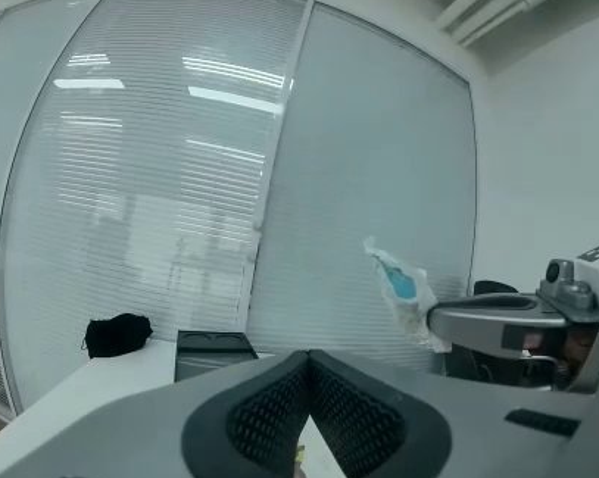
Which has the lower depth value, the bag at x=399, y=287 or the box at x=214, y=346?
the bag
